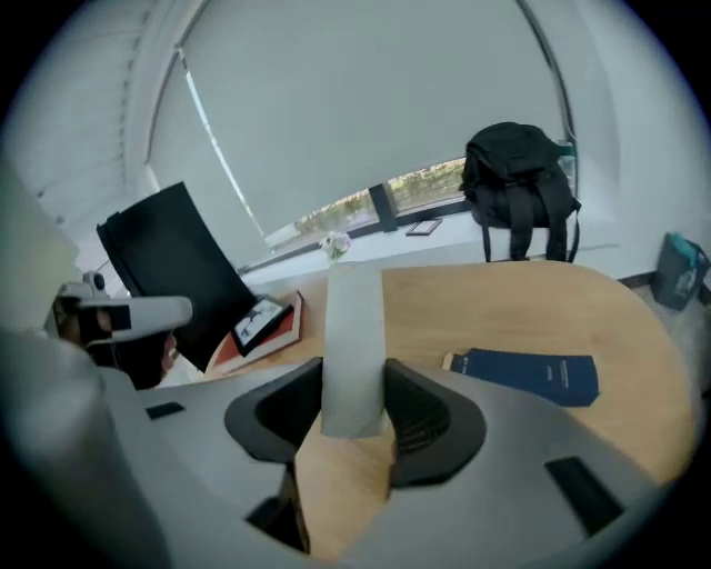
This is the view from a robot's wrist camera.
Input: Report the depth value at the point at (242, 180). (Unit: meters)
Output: 0.835
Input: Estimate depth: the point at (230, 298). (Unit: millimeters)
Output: 620
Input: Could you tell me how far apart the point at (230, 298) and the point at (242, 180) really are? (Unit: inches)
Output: 29.3
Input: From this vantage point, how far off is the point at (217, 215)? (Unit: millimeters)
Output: 1094
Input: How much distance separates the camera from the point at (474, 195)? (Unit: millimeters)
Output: 453
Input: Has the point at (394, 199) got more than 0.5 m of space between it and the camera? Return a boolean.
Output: True
